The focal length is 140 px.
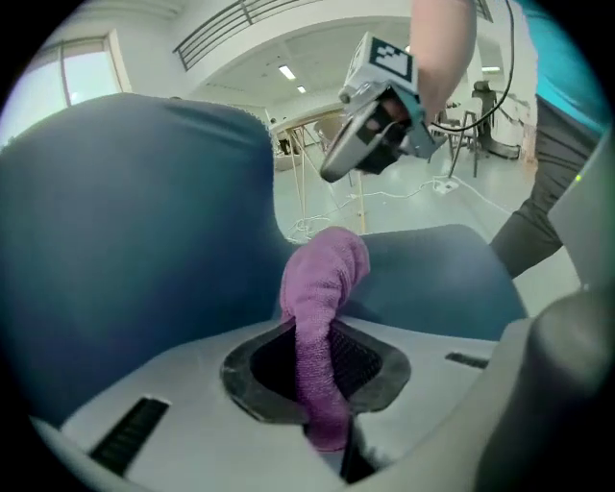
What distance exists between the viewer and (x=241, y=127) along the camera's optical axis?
0.16 metres

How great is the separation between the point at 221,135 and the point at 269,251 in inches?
7.03

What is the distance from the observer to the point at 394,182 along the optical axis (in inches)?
45.71

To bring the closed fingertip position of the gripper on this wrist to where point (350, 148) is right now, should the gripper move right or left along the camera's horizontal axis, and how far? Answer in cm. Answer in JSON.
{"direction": "right", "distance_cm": 3.6}

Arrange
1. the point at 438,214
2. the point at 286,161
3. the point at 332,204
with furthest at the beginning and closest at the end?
the point at 286,161 → the point at 332,204 → the point at 438,214

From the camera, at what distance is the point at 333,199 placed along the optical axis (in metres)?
1.25

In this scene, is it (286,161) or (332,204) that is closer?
(332,204)

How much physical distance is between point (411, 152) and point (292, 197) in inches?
60.15

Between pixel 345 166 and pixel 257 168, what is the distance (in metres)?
0.13

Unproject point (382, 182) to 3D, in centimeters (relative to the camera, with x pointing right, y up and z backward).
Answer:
(68.9, 58.7, -121.5)

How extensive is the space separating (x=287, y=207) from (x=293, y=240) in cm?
57.2

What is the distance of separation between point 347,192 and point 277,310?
1.27 meters

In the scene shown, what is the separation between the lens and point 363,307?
174 mm

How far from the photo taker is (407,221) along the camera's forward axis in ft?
2.60

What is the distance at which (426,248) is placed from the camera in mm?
196

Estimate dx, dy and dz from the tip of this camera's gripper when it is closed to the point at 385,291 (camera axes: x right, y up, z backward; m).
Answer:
(0.095, -0.010, -0.067)

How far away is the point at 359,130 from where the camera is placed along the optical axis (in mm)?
124

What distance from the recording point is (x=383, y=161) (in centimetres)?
18.2

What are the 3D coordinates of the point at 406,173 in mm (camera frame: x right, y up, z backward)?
(978, 715, -1210)

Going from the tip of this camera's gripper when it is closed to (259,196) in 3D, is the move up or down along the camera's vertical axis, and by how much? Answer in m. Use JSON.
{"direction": "up", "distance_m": 0.126}

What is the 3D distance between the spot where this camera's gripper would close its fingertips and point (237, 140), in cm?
22.7

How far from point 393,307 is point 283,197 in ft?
5.53

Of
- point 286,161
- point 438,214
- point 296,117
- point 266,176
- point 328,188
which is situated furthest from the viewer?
point 286,161

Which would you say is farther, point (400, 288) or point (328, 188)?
point (328, 188)

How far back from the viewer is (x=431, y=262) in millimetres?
178

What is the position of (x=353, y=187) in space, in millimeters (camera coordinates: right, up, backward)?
(416, 540, -1294)

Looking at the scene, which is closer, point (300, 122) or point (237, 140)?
point (237, 140)
